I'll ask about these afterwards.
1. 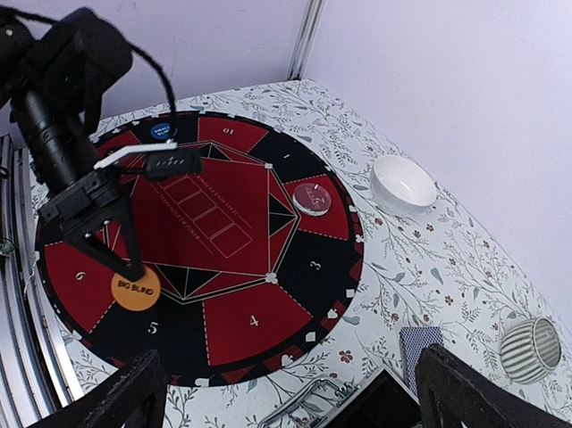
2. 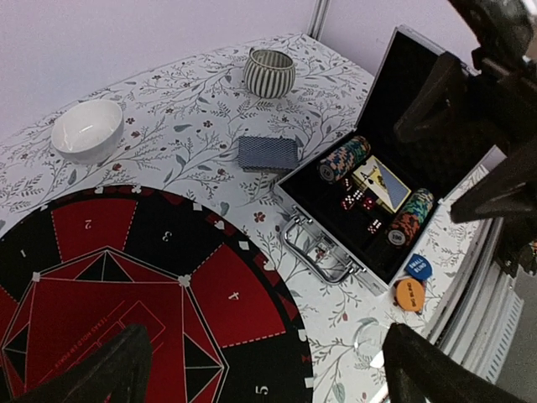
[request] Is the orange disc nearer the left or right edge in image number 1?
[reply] left
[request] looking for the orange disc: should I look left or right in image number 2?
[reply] right
